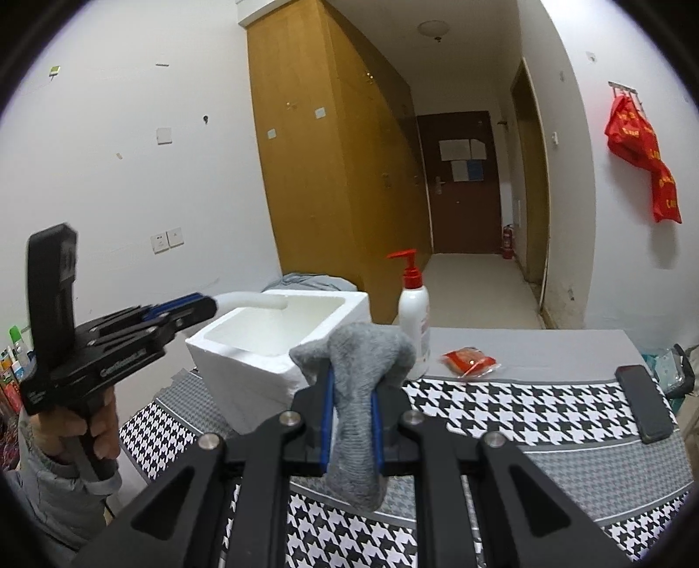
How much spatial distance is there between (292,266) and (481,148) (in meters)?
3.05

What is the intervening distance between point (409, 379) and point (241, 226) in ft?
4.57

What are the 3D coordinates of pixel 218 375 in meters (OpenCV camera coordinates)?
(-0.149, 0.089, 0.268)

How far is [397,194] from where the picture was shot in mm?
2219

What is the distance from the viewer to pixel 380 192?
1833 millimetres

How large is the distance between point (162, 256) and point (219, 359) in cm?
109.2

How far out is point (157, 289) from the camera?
1001 mm

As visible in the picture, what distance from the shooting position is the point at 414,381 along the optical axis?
403 millimetres

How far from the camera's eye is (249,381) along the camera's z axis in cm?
23.7

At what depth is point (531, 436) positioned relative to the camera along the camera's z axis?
24.6 cm

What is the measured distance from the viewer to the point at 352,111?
1.38m

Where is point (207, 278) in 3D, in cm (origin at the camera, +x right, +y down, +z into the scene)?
(-74.9, -10.2, 126.7)

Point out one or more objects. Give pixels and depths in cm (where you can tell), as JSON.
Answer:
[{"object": "grey sock", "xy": [356, 393], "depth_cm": 9.7}, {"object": "black phone", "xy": [642, 402]}, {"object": "red packet", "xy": [469, 360], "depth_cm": 38.4}]

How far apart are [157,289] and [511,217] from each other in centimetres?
392.0

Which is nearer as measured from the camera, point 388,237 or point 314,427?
point 314,427

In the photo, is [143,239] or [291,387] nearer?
[291,387]

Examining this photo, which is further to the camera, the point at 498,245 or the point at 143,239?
the point at 498,245

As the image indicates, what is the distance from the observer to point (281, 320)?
0.41m
